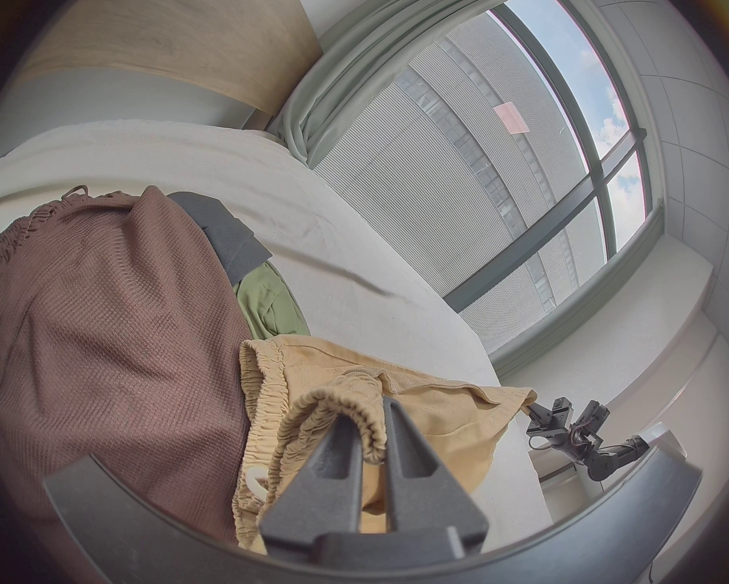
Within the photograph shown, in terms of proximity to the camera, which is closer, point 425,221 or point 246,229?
point 246,229

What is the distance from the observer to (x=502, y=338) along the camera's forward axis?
5.187 ft

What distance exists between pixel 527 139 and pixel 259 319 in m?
1.602

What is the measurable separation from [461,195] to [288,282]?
119.2 centimetres

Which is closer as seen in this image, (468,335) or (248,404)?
(248,404)

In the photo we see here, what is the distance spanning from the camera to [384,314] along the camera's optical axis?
488 mm

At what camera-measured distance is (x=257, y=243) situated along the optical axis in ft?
0.816

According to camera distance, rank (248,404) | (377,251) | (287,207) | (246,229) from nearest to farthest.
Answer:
(248,404) < (246,229) < (287,207) < (377,251)

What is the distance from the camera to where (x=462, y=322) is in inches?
53.77

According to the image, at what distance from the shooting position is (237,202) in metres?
0.313

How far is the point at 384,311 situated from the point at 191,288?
0.412 m

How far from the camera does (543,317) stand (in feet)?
4.771

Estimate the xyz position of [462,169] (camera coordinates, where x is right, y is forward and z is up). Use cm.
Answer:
(56.0, 100.6, 71.0)

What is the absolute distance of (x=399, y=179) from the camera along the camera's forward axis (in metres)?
1.052

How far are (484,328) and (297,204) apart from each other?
1.643 meters

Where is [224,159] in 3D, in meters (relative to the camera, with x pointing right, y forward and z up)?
(-0.321, 0.362, 0.301)

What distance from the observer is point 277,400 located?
0.135 metres

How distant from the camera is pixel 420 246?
127.1 cm

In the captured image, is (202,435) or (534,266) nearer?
(202,435)

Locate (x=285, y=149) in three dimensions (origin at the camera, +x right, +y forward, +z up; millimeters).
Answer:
(-352, 766, 632)

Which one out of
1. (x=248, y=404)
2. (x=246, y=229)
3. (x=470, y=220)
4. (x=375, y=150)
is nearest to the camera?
(x=248, y=404)

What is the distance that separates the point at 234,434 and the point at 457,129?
1393mm

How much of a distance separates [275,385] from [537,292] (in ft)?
6.197
